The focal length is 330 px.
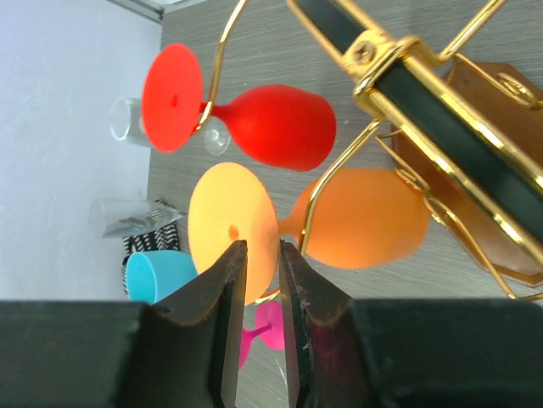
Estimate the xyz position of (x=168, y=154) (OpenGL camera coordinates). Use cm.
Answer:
(-20.5, 11.1, -69.2)

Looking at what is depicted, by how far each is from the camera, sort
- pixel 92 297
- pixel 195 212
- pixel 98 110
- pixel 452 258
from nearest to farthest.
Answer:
pixel 195 212
pixel 452 258
pixel 98 110
pixel 92 297

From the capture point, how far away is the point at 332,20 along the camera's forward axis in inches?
5.06

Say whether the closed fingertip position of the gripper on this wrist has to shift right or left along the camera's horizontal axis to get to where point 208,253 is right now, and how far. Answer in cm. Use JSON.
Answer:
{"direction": "left", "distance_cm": 3.0}

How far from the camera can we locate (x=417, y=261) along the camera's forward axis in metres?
0.38

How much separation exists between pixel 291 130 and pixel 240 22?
0.36 m

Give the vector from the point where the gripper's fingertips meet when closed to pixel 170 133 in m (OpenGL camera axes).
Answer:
(-0.067, 0.071, -0.090)

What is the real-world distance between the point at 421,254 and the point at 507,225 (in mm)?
295

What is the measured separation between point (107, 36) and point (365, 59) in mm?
736

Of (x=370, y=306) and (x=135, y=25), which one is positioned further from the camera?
(x=135, y=25)

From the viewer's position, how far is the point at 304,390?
7.3 cm

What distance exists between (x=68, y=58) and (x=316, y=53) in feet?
1.62

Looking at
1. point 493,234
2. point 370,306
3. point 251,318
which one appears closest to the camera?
point 370,306

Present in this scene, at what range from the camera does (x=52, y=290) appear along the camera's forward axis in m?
0.70

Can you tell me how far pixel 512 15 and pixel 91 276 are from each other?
84.6cm

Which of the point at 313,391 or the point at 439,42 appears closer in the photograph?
the point at 313,391

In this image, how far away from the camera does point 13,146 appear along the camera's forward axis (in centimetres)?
60.0

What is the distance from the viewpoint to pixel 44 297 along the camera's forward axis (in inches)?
27.17

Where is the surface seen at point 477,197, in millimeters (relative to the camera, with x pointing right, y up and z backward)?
(67, 3, -106)

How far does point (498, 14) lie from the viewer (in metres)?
0.33

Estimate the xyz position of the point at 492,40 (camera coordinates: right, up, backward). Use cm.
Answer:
(22.5, 16.6, -32.8)

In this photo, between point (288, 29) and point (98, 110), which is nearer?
point (288, 29)

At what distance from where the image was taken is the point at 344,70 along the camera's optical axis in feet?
1.42

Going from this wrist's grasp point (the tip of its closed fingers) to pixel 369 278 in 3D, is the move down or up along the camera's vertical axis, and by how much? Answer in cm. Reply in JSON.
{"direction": "down", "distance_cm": 7.0}

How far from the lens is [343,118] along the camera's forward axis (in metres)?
0.44

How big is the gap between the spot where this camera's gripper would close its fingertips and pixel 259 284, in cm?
2.0

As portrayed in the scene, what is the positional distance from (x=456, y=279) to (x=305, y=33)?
1.226ft
